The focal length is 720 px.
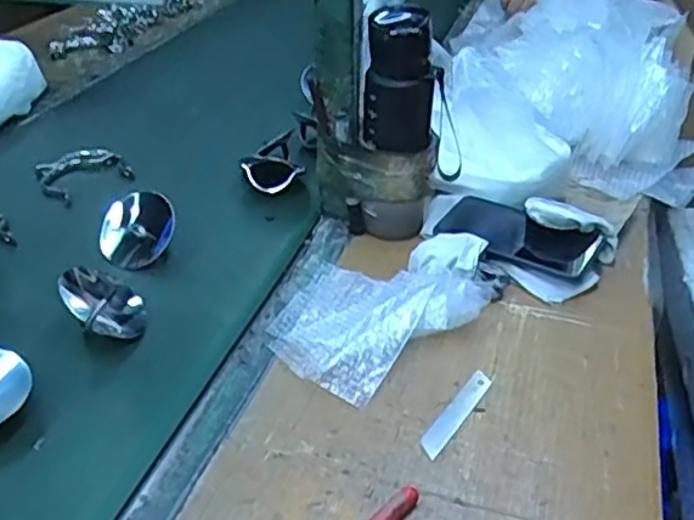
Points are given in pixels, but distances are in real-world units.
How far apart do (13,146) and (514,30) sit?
79.4 centimetres

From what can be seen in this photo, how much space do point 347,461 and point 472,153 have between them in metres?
0.38

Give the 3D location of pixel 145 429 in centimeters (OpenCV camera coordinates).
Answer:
(-15.7, 13.2, 56.5)

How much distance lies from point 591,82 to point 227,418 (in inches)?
23.37

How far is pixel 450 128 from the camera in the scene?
0.76 meters

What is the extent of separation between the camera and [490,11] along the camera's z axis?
1.35 metres

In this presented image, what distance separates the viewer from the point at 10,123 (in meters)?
1.07

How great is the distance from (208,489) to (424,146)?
389 mm

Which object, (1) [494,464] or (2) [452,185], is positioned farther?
(2) [452,185]

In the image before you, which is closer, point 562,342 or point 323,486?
point 323,486

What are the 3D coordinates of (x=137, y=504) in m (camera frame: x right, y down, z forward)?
(-0.144, 0.169, 0.499)

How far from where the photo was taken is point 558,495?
1.680 feet

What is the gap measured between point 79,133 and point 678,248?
0.84 meters

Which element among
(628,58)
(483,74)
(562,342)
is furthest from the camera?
(628,58)

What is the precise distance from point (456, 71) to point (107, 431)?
482mm

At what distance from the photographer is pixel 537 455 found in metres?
0.54

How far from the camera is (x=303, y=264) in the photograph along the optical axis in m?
0.75

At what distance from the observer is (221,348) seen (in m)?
0.63

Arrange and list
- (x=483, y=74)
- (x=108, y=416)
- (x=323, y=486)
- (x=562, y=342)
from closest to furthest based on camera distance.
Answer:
(x=323, y=486) → (x=108, y=416) → (x=562, y=342) → (x=483, y=74)

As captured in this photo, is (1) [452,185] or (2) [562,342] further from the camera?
(1) [452,185]

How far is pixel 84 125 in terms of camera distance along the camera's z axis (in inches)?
43.05

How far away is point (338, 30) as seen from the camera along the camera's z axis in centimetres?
70.2

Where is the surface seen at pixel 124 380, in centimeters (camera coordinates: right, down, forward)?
(-18.5, 10.1, 60.2)
